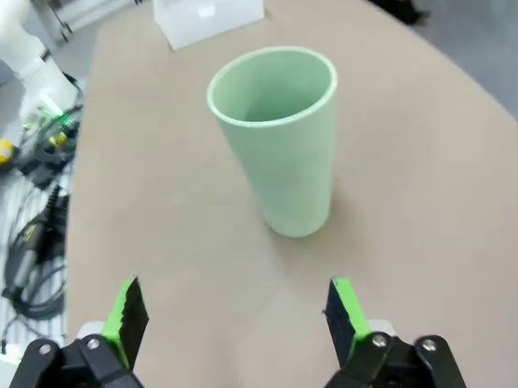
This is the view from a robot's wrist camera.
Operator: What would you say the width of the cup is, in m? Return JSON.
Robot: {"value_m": 0.075}
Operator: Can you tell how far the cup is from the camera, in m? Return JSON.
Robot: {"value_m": 0.270}
